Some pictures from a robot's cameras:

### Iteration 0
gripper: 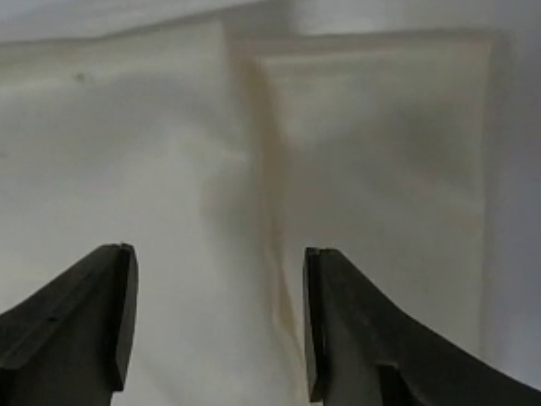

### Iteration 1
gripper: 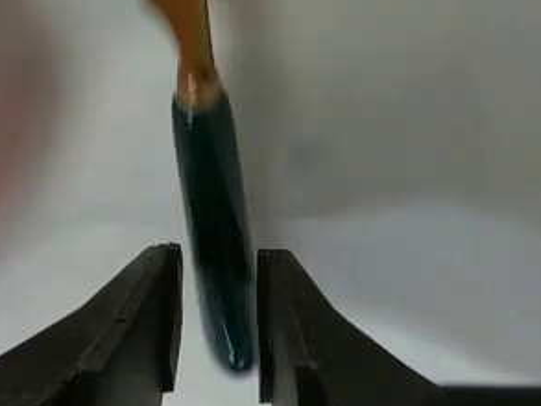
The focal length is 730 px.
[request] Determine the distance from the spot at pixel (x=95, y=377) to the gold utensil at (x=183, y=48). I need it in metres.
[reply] 0.068 meters
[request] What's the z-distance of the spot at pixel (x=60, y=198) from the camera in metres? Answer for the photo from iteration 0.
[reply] 0.209 meters
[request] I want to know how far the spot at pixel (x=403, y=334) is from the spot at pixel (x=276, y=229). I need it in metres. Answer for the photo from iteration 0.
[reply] 0.093 meters
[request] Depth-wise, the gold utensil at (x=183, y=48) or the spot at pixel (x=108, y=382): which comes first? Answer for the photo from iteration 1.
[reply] The spot at pixel (x=108, y=382)
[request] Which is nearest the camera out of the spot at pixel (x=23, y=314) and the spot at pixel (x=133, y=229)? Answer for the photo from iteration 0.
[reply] The spot at pixel (x=23, y=314)
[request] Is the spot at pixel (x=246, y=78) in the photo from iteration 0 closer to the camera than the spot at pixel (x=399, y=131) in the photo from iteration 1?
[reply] No
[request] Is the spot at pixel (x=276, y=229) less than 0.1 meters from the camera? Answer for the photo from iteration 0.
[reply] No
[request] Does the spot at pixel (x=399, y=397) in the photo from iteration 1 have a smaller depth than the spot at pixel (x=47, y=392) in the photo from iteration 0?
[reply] Yes
